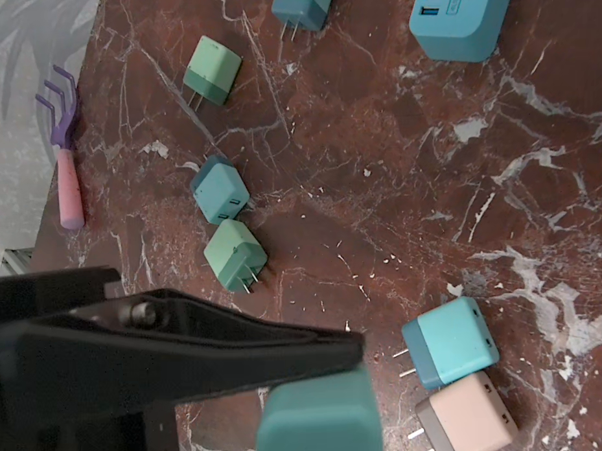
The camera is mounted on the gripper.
Q: If a hand at the photo's centre reaches for the blue charger at (449, 341), does it go left or right?
A: right
Q: Viewed upside down, would the green charger at (235, 254) look higher in the photo than the blue charger at (449, 341)?
A: no
Q: To slide the green charger at (235, 254) horizontally in the image until it touches the blue charger at (449, 341), which way does the green charger at (235, 254) move, right or left?
A: right
